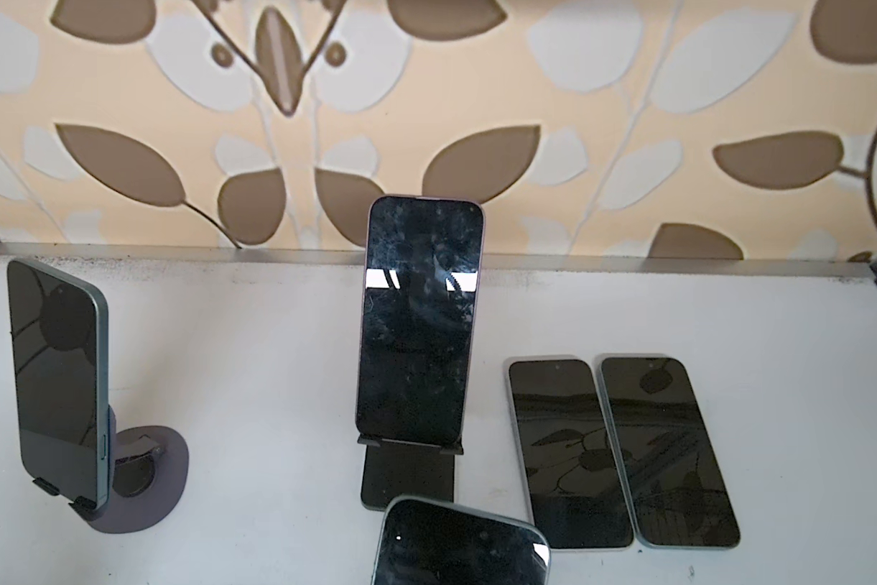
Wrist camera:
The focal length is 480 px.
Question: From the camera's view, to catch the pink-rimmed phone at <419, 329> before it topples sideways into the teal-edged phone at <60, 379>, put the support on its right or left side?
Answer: left

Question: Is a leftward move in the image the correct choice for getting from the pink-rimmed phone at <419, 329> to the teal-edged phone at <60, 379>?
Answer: yes

